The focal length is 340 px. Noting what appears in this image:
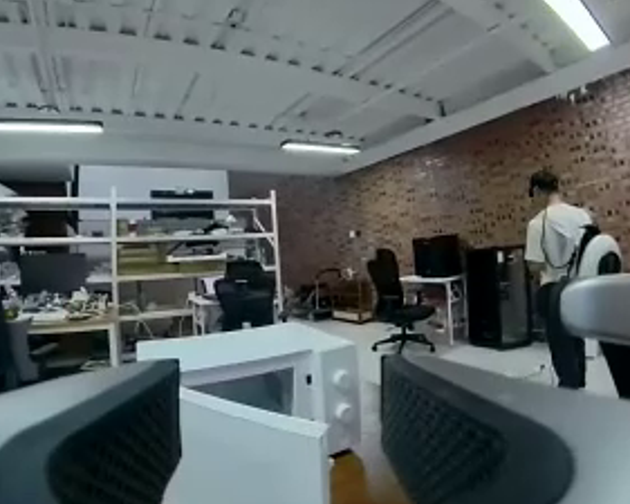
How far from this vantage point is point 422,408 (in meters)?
0.08

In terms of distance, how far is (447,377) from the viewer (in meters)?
0.07

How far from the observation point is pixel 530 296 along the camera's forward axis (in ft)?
11.19

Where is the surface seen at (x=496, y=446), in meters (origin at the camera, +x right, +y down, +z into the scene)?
(0.033, 0.036, 0.056)

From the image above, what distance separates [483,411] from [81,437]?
0.07m

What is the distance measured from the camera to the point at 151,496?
7.0 cm

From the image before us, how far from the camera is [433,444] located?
0.07m

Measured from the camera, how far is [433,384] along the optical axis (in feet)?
0.24

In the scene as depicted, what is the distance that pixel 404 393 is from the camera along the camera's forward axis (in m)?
0.08

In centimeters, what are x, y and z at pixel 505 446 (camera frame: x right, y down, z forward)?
(3.4, 3.5, 5.5)

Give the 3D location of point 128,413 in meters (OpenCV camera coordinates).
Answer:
(-0.038, 0.036, 0.064)

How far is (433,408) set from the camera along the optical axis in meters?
0.07

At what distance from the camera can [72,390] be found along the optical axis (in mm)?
58
